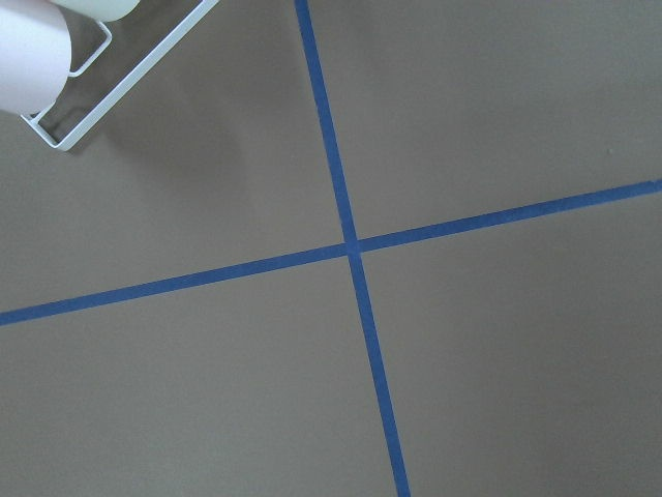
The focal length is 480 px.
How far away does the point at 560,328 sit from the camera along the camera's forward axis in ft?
1.205

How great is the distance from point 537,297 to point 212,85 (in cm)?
29.7

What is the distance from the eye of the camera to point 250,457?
379 mm

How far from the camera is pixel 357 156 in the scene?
36.8 centimetres

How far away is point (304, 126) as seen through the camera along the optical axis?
36.9 cm

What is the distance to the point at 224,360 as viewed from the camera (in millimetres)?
377

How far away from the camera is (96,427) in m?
0.383

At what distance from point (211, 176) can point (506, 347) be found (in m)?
0.262

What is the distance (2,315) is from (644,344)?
50.2 centimetres

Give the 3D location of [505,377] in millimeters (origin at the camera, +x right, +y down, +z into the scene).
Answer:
(134, 97, 370)

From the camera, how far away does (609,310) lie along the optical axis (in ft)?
1.199

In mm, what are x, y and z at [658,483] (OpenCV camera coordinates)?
(252, 179, 368)

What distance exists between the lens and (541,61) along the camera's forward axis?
36.1 centimetres

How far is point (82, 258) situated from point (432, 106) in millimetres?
297

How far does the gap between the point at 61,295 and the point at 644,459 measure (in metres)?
0.472

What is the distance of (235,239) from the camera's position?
37.4 cm

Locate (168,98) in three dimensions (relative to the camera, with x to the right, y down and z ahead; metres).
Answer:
(-0.126, -0.118, 0.372)

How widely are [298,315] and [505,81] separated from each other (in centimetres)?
23.7
